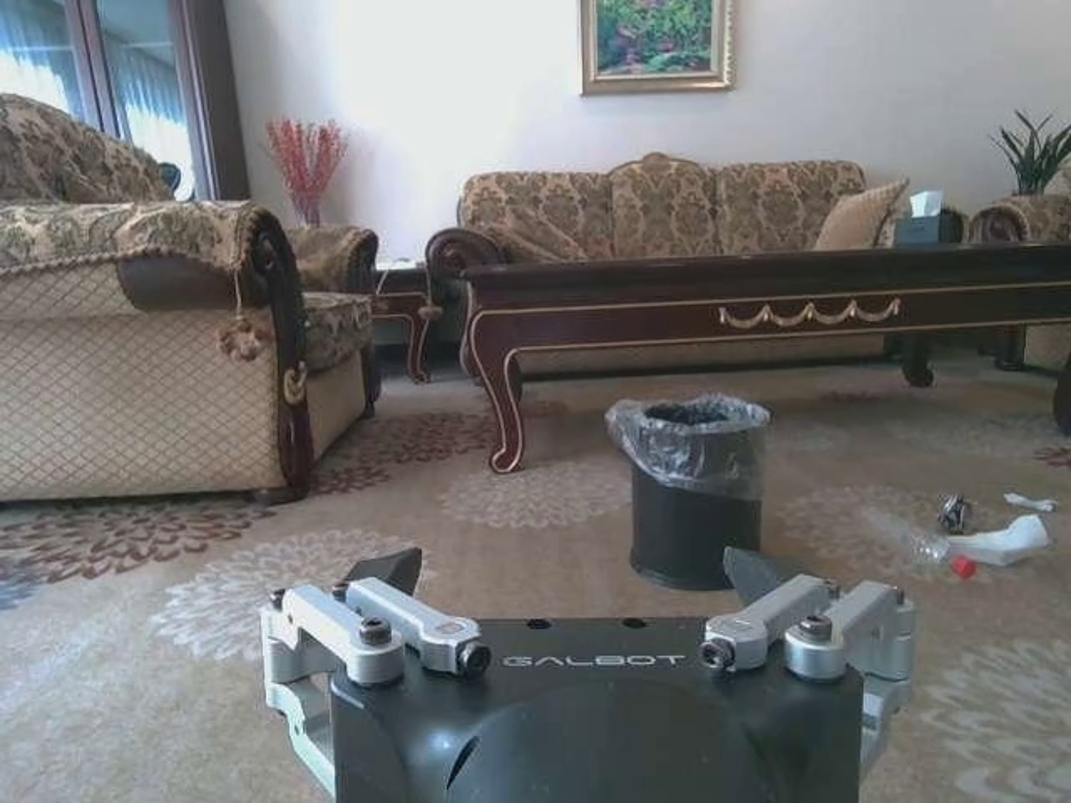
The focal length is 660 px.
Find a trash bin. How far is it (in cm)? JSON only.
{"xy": [693, 489], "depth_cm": 99.5}
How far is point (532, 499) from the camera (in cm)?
148.6
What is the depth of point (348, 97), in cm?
341.7
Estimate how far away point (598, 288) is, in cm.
156.6
